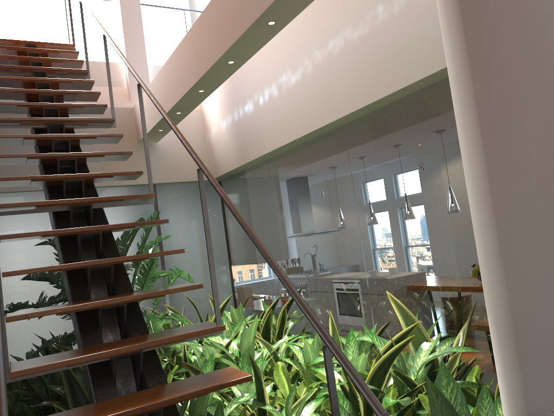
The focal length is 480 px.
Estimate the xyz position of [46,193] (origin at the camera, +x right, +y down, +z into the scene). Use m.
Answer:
(-1.32, -0.08, 2.76)

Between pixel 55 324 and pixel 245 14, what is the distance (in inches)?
136

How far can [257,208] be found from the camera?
4.78m

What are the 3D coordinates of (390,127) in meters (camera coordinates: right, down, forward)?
(0.73, -0.52, 3.08)

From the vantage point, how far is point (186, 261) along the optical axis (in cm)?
525

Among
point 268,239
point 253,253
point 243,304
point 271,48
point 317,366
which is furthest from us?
point 243,304

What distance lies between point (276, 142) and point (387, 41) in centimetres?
145

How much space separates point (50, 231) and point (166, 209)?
9.83 ft

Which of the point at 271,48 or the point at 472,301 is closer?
the point at 472,301

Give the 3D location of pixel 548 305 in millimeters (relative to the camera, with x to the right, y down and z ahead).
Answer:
(736, 263, 1301)

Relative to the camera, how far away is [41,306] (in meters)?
3.32

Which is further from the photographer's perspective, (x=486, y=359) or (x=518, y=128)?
(x=486, y=359)

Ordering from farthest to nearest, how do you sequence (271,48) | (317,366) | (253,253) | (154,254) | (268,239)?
(253,253)
(268,239)
(271,48)
(317,366)
(154,254)

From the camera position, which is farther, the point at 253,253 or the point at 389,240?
the point at 253,253

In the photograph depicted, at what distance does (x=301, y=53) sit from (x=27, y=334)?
11.5 feet

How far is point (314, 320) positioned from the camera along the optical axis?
1.38 m

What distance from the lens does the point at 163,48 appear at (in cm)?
681

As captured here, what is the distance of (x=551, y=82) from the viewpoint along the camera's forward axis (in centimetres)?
133

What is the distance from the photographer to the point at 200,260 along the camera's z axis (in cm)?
533

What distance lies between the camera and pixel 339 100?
328 centimetres

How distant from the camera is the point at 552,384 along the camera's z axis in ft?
4.25

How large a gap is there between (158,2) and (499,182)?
21.7 ft

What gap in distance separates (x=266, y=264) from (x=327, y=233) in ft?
3.69
